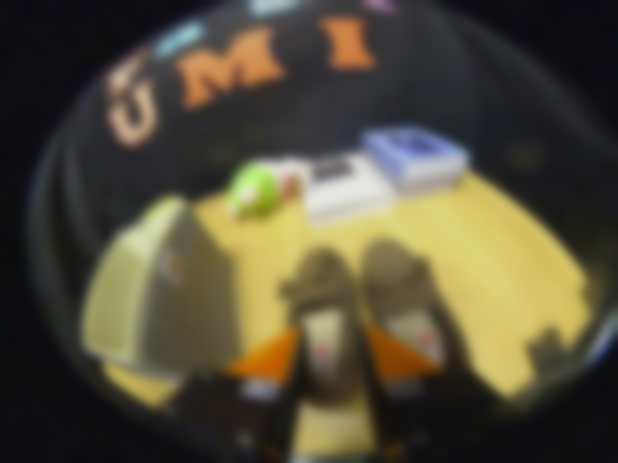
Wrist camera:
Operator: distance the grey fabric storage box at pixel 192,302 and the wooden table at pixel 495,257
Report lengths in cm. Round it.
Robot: roughly 39cm
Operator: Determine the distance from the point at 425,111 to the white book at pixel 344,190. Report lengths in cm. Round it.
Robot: roughly 57cm
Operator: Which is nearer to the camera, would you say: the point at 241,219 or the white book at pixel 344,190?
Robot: the white book at pixel 344,190
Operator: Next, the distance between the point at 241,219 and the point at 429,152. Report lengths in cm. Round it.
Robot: roughly 44cm
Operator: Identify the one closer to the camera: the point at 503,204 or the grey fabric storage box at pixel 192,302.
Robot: the grey fabric storage box at pixel 192,302
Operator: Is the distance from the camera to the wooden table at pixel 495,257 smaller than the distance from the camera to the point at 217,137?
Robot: yep
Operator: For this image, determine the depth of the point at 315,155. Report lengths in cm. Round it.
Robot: roughly 71cm
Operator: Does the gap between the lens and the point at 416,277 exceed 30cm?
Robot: nope
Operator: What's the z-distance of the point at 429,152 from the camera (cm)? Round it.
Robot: roughly 32cm
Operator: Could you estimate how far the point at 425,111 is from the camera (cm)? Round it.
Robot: roughly 57cm
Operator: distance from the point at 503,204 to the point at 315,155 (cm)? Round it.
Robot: roughly 61cm
